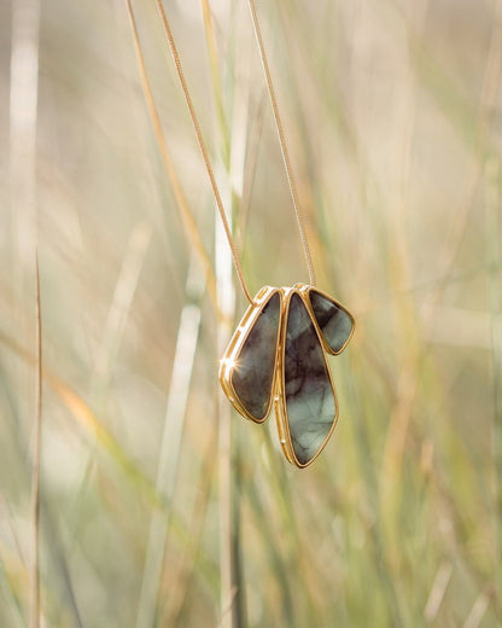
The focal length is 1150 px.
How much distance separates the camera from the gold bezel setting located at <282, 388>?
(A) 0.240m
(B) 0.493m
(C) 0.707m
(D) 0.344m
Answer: A
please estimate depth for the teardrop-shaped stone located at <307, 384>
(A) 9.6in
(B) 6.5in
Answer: A
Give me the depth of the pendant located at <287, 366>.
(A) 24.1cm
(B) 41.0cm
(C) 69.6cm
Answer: A
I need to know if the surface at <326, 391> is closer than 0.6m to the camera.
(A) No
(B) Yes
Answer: B
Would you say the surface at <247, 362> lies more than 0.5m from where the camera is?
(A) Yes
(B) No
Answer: B
